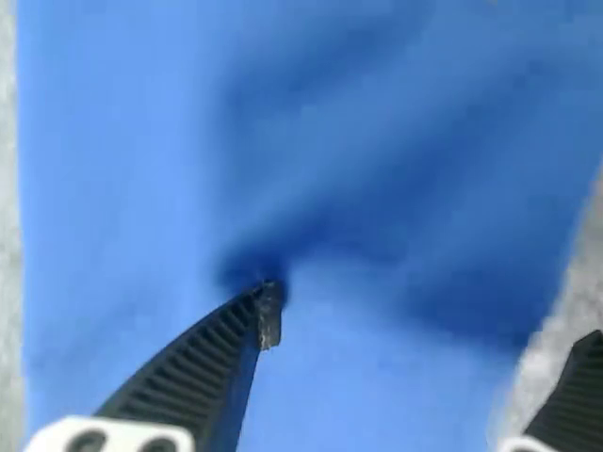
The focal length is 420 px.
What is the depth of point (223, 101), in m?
0.127
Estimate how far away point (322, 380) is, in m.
0.156
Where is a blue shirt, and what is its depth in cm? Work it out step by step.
Pixel: (329, 142)
Endpoints: (24, 226), (576, 226)
Size in pixels = 576 - 24 = 552 px
Real size ≈ 18.0 cm
Distance from the camera = focal length · real size / size in pixels = 420 · 18.0 / 552 = 13.7 cm
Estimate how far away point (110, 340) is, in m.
0.161
